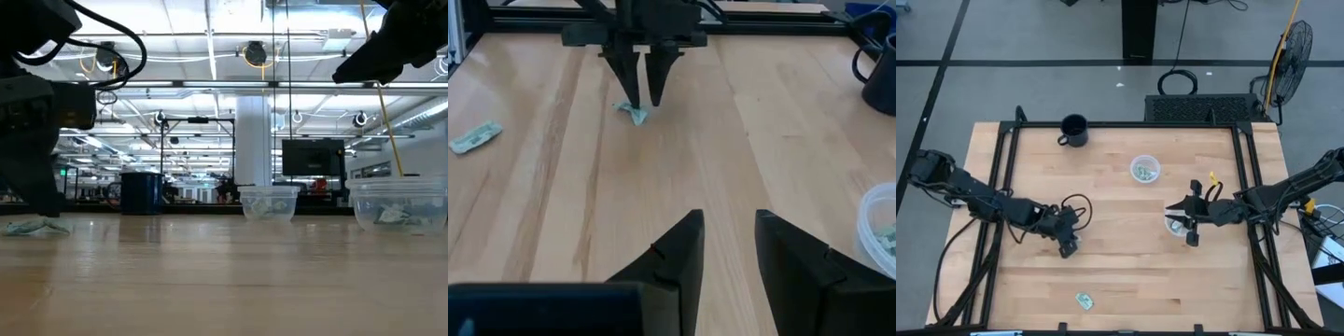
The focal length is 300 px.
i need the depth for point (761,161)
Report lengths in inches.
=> 14.4 inches.
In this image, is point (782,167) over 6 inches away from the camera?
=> Yes.
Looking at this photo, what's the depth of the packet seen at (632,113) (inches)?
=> 16.5 inches.
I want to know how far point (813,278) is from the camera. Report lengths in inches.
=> 2.4 inches.
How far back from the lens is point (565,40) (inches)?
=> 13.2 inches.
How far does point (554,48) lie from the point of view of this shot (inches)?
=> 21.5 inches.
